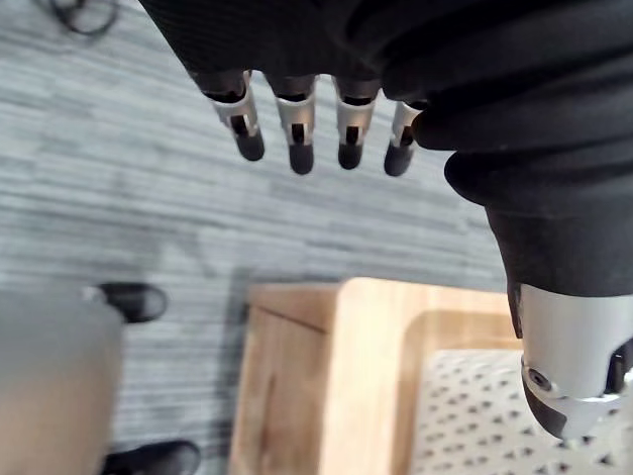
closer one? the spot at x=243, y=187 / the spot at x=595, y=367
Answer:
The spot at x=595, y=367, I think.
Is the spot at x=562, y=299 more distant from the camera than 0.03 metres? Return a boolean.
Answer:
True
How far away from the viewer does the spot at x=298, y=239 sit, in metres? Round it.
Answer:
Maybe 0.64 metres.
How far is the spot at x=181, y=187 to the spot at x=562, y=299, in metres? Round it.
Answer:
About 0.60 metres apart.
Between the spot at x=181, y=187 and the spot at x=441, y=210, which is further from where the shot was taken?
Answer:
I'd go with the spot at x=441, y=210.
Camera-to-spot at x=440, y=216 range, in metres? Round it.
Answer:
0.79 metres or so.
